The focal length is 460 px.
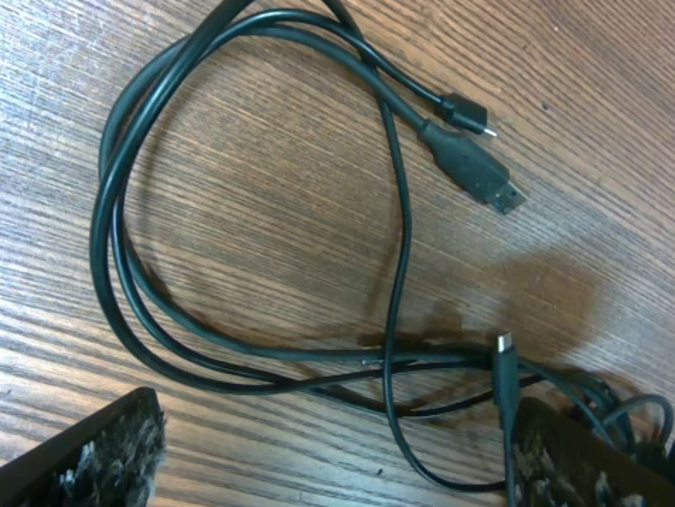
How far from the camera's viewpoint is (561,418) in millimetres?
79

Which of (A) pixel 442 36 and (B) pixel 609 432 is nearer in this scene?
(A) pixel 442 36

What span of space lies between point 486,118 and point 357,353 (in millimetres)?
101

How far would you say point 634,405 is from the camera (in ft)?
0.762

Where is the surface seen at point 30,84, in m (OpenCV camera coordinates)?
(-0.087, -0.048, 0.130)

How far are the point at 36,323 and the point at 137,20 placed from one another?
9.8 cm

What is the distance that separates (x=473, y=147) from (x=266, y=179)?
0.250 ft

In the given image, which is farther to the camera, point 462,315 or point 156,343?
point 462,315

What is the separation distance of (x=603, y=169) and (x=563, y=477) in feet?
0.531

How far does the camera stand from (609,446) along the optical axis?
0.070 meters

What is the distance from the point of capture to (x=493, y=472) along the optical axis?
21.9cm

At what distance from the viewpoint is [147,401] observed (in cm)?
9.0

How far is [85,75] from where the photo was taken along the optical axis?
133 millimetres

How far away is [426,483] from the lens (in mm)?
209

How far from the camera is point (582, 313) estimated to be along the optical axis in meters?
0.212

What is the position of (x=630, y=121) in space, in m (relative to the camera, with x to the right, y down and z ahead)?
(0.126, -0.057, 0.194)

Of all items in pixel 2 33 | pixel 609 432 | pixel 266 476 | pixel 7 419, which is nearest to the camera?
pixel 2 33

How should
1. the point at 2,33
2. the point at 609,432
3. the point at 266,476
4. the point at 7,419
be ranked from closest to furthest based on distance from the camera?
the point at 2,33
the point at 7,419
the point at 266,476
the point at 609,432

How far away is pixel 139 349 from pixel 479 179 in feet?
0.442

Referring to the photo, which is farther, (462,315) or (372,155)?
(462,315)

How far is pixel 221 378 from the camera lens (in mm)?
168

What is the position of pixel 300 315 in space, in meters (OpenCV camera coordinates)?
(-0.014, 0.023, 0.171)

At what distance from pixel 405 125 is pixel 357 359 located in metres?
0.090
